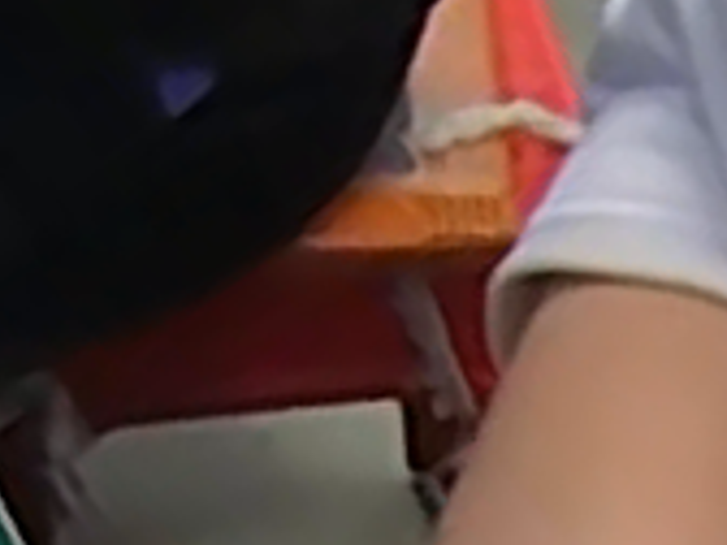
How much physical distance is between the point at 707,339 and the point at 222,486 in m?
1.06

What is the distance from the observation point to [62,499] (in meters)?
0.97

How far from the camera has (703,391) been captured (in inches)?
15.11

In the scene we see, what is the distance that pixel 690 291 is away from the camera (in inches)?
15.90

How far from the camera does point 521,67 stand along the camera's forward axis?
1.09 m

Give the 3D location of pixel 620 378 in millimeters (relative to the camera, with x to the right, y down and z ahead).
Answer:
(40, 16, 391)

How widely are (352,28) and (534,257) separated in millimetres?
417

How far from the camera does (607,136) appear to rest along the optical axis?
0.44 m

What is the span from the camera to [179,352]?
3.003 feet

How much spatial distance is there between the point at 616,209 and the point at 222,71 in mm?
398

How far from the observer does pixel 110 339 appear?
0.88 metres

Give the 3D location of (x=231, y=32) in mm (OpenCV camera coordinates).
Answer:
(-43, -79, 804)

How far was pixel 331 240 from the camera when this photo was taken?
0.93 m

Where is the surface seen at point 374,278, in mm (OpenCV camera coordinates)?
(4, 2, 932)

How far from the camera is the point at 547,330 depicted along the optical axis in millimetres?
418
